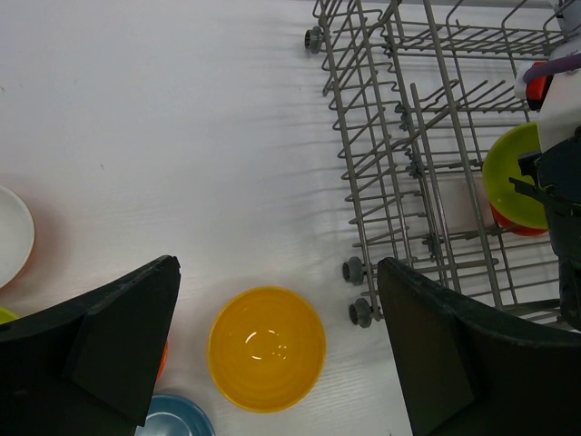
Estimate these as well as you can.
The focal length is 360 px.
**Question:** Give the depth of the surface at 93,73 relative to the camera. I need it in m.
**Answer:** 0.439 m.

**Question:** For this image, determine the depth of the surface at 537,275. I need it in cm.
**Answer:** 51.0 cm.

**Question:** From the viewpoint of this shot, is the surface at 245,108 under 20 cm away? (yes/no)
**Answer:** No.

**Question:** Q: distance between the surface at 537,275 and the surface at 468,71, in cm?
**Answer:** 33.3 cm.

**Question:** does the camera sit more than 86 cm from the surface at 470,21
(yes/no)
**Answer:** No.

